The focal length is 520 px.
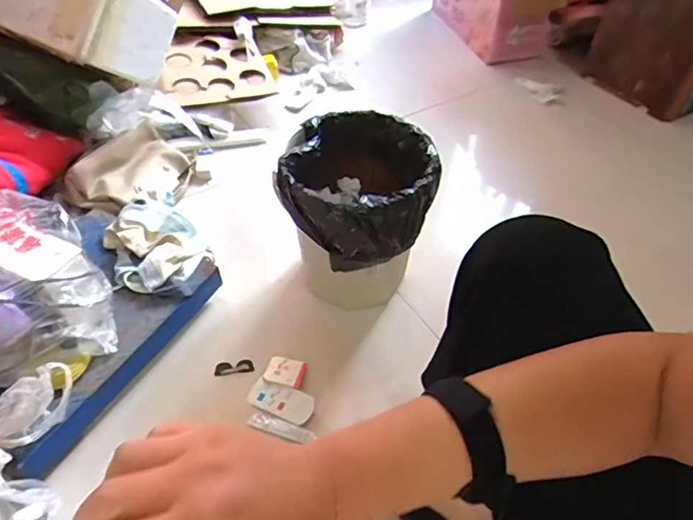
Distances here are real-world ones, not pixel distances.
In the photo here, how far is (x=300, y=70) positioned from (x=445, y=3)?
54.8 centimetres

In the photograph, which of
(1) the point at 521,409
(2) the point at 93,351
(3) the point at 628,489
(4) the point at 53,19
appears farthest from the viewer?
(4) the point at 53,19

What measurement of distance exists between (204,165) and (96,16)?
0.39m

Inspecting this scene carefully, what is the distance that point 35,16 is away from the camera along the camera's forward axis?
36.78 inches

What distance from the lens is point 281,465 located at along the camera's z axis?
0.29 metres

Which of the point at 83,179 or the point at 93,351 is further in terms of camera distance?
the point at 83,179

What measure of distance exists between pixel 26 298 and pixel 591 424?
2.209 feet

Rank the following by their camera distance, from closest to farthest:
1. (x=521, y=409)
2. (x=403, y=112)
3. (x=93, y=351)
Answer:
(x=521, y=409) < (x=93, y=351) < (x=403, y=112)

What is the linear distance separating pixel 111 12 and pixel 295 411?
2.472ft

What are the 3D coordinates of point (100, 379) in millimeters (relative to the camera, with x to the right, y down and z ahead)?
(-363, 176, 763)

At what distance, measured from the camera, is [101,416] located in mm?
771

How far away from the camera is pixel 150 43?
3.285 ft

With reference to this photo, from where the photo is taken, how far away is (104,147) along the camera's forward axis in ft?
3.46

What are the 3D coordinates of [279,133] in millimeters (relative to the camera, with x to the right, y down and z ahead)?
(-166, -310, 1276)

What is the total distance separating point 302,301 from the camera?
95.1 centimetres

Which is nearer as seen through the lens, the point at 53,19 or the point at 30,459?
the point at 30,459

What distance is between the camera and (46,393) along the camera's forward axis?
68.0 centimetres

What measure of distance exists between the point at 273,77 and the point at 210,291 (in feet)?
2.26

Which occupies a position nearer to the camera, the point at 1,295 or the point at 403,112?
the point at 1,295

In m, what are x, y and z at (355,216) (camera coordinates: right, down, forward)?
(0.013, -0.060, 0.705)

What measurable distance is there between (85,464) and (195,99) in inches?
33.52

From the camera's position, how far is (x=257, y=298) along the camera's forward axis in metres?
0.94

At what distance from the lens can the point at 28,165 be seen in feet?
3.18
